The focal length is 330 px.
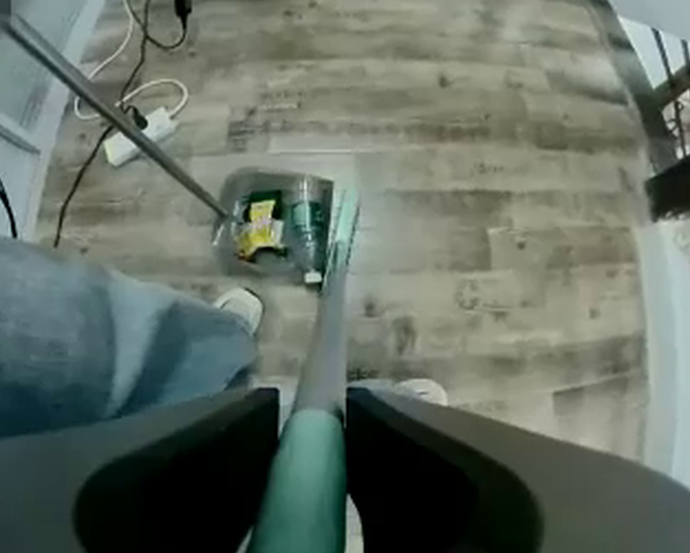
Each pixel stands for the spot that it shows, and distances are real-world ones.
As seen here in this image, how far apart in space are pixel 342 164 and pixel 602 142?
0.836m

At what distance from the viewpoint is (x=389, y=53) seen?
86.6 centimetres

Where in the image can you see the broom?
(322, 320)

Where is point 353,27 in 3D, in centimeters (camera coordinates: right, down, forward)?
(4.0, -77.1, 87.3)

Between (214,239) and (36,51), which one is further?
(214,239)

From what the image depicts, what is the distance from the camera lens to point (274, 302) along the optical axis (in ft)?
2.551

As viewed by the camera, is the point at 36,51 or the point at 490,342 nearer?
the point at 36,51

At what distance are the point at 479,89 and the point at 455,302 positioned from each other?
628 mm

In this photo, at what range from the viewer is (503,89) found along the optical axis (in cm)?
87.0

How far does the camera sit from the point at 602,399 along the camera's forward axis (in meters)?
0.785

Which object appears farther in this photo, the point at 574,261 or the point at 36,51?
the point at 574,261

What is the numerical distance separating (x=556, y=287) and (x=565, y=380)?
0.239 m

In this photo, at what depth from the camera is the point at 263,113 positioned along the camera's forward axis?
2.720 ft

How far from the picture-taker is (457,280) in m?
0.801

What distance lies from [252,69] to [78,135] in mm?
599

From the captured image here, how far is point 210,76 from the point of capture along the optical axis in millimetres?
837

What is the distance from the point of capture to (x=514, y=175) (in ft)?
2.752

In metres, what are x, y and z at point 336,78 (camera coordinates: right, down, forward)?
(-0.018, -0.562, 0.849)
